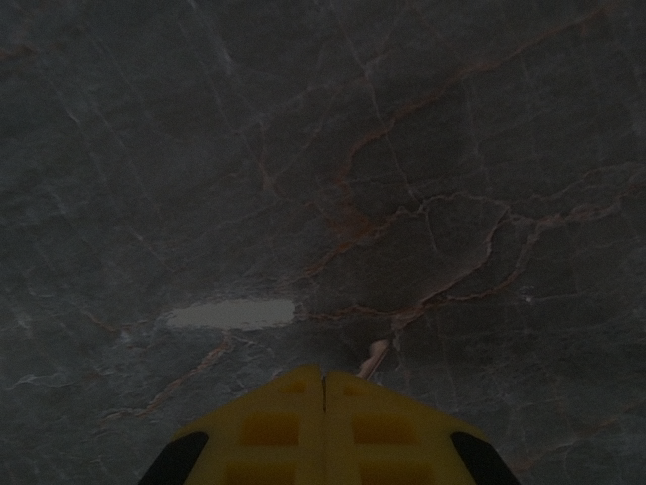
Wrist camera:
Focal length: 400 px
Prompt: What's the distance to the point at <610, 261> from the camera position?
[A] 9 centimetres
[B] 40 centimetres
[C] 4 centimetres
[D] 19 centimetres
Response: [A] 9 centimetres

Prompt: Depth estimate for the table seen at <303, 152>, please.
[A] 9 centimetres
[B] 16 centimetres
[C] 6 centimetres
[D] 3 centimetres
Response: [A] 9 centimetres

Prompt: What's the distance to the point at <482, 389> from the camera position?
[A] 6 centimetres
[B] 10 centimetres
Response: [B] 10 centimetres

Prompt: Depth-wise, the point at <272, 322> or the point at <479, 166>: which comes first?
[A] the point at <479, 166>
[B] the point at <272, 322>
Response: [A] the point at <479, 166>

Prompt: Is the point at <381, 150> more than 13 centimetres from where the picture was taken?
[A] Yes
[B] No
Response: [B] No

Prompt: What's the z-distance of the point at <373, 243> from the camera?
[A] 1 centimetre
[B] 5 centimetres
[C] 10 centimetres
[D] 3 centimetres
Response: [C] 10 centimetres

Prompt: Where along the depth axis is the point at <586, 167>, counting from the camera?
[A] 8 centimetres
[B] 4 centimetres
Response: [A] 8 centimetres

